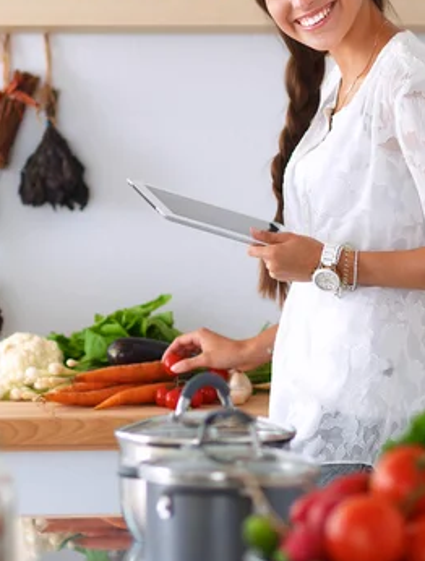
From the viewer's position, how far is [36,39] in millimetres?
3419

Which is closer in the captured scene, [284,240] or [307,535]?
[307,535]

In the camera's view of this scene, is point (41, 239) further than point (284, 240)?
Yes

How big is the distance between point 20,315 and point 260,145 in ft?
2.17

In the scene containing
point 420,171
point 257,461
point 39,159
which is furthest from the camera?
point 39,159

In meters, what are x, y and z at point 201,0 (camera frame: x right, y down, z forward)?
(-0.02, -0.59, 3.25)

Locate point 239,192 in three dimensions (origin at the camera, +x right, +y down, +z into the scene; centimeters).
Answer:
(6, -20, 349)

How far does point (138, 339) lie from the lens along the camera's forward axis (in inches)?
123

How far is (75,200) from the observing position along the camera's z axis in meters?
3.41

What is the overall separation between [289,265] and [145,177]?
4.51 ft

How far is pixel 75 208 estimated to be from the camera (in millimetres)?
3428

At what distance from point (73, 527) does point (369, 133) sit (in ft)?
2.40

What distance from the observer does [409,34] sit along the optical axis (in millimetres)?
2202

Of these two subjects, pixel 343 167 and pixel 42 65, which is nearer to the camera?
pixel 343 167

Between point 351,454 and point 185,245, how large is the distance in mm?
1339

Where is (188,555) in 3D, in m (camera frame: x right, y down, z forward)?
(-0.02, 0.24, 1.34)

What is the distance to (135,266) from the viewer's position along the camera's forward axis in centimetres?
347

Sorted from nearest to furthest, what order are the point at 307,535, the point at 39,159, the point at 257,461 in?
the point at 307,535, the point at 257,461, the point at 39,159

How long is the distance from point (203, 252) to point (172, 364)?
95cm

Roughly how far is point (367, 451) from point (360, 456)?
0.04 feet

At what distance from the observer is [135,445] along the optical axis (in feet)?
4.97

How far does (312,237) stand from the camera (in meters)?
2.26

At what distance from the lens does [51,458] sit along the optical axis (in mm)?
2899
